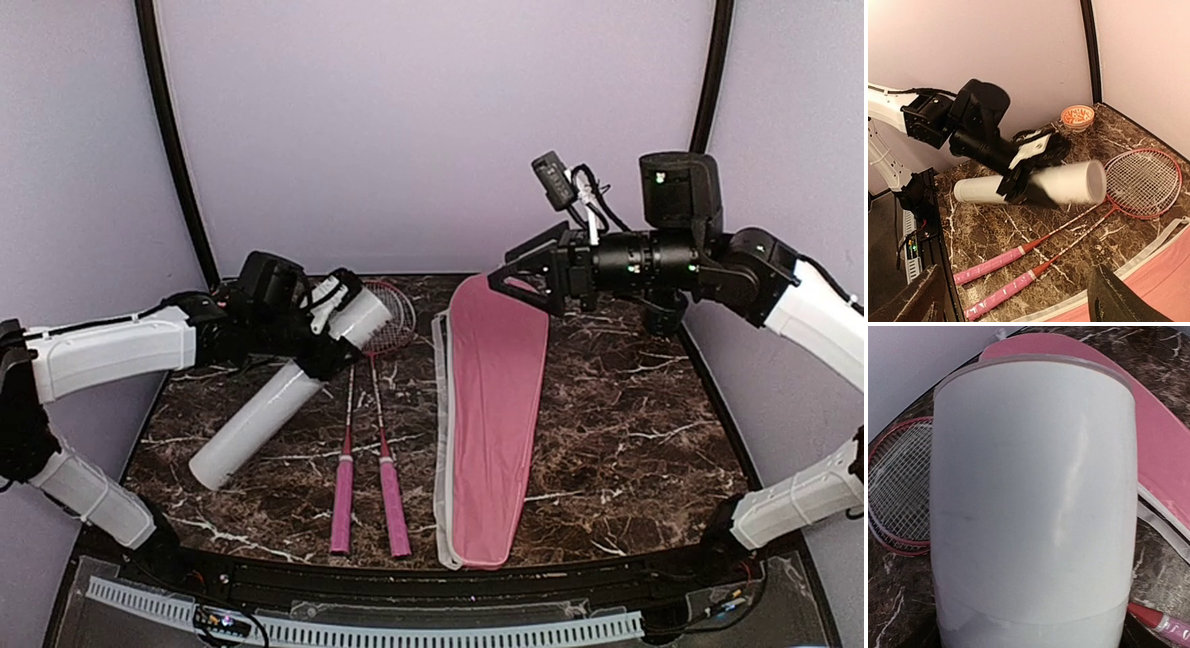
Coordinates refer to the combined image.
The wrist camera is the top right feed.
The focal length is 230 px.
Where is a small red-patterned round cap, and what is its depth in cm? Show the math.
Location: (1077, 116)
Edges: (1060, 118), (1094, 118)
Size in pixels = 1094 - 1060 = 34 px
True size: about 11.4 cm
Distance = focal length * true size / size in pixels = 230 * 11.4 / 34 = 77.1 cm
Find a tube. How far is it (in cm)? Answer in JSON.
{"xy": [1075, 182], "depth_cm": 33.2}
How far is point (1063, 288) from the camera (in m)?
0.412
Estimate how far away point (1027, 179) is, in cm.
35.5
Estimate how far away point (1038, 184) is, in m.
0.365
